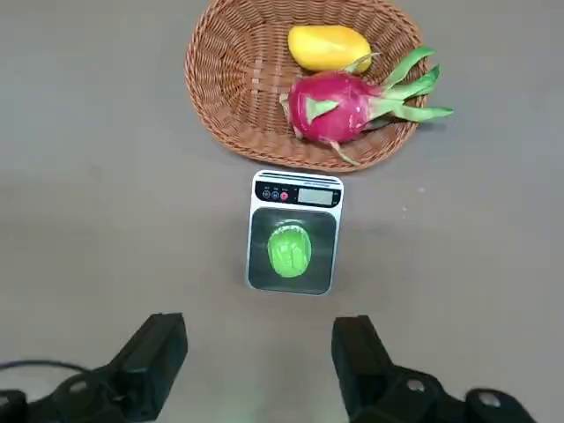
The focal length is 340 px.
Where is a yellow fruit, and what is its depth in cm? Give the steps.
Position in the image: (328, 46)
Opposite edges: (288, 48), (370, 48)
Apparent size = 370 - 288 = 82 px
Real size ≈ 11.5 cm
Distance from the camera = focal length * real size / apparent size = 340 * 11.5 / 82 = 47.7 cm
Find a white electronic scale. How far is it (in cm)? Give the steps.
Position in the image: (322, 251)
Opposite edges: (288, 291), (299, 173)
Apparent size = sqrt((299 - 288)^2 + (291 - 173)^2) = 119 px
Real size ≈ 20.1 cm
Distance from the camera = focal length * real size / apparent size = 340 * 20.1 / 119 = 57.4 cm
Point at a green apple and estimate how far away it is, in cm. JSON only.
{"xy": [290, 249], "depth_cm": 49.3}
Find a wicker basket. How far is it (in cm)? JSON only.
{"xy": [239, 79], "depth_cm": 53.7}
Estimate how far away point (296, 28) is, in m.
0.48
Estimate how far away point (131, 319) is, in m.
0.63
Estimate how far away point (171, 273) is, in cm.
60.8
